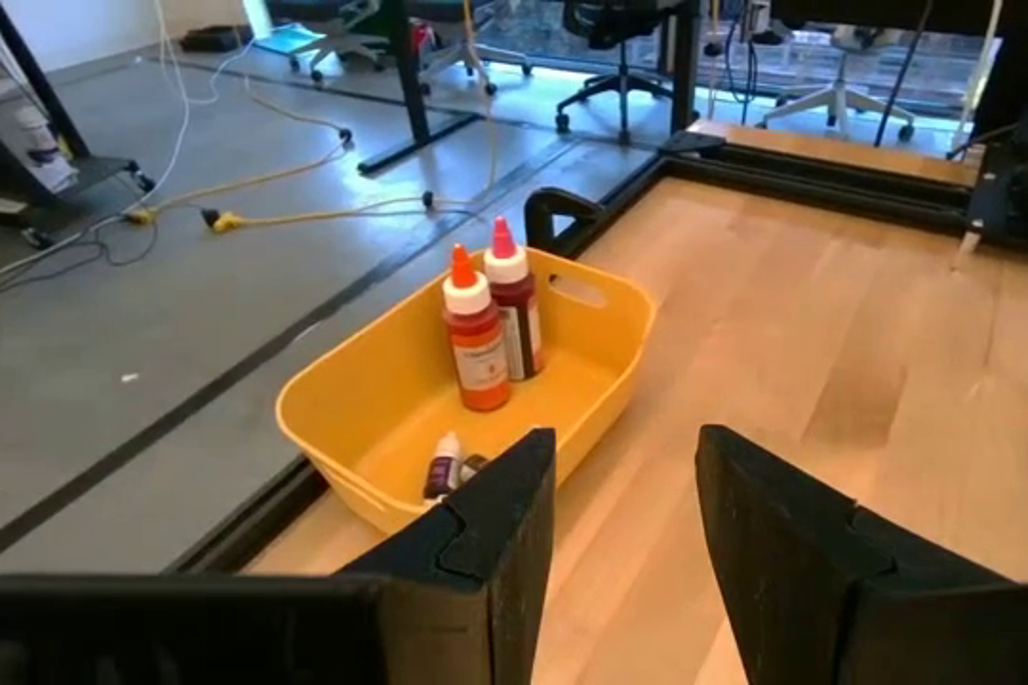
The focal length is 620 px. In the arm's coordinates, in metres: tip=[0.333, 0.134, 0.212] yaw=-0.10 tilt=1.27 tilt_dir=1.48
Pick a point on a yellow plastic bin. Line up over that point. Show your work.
Yellow plastic bin: pixel (374, 423)
Spot straight below the gripper: below the picture
Gap right in the picture ≈ -0.145 m
Gap up in the picture ≈ 0.207 m
Picture right, in the arm's axes = (cos(yaw), sin(yaw)) = (cos(-0.10), sin(-0.10)) = (0.995, -0.100)
Picture up, in the arm's axes = (-sin(yaw), cos(yaw)) = (0.100, 0.995)
Move = gap right * picture right + gap up * picture up = -0.145 * (0.995, -0.100) + 0.207 * (0.100, 0.995) = (-0.124, 0.220) m
Target = tip + move = (0.333, 0.134) + (-0.124, 0.220) = (0.209, 0.354) m
Distance to move = sqrt((-0.124)^2 + 0.220^2) = 0.253 m
Lined up already (within 0.02 m)? 0.253 >= 0.02, so no
